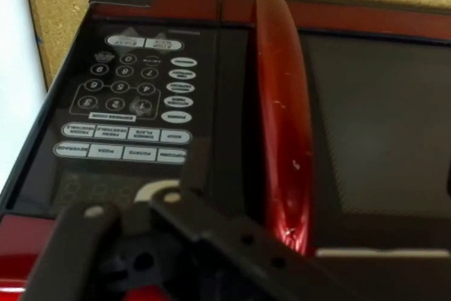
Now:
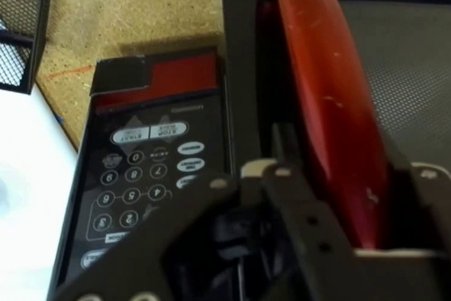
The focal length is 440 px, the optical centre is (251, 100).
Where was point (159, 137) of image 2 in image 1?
[153, 48]
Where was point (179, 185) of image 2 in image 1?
[169, 87]
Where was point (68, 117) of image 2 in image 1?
[47, 39]
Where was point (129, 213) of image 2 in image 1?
[116, 100]
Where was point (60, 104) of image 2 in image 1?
[44, 22]
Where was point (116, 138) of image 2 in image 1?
[110, 40]
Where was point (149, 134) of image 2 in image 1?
[144, 44]
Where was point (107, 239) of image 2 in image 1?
[91, 116]
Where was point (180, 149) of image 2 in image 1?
[173, 61]
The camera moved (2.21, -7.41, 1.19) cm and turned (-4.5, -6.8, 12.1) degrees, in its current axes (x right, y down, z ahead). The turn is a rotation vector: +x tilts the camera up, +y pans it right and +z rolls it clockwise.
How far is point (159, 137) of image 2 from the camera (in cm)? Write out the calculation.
Match in image 1: (153, 48)
Lens distortion: small
Corrected for the turn = (153, 48) rotated by (4.5, 6.8, -12.1) degrees = (193, 30)
Disparity in y = 30 − 137 = -107 px
Pixels from centre = 30 − 100 = -70 px
Depth = (focal length × move down − pixels from centre × move ahead) / disparity = (440 × (-7.41) − (-70) × 1.19) / (-107) = (-3260.4 − (-83.3)) / (-107) = -3177.1 / (-107) = 29.7 cm
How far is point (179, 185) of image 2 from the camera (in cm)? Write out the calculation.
Match in image 1: (169, 87)
Lens distortion: small
Corrected for the turn = (169, 87) rotated by (4.5, 6.8, -12.1) degrees = (217, 65)
Disparity in y = 65 − 185 = -120 px
Pixels from centre = 65 − 100 = -35 px
Depth = (focal length × move down − pixels from centre × move ahead) / disparity = (440 × (-7.41) − (-35) × 1.19) / (-120) = (-3260.4 − (-41.65)) / (-120) = -3218.75 / (-120) = 26.8 cm
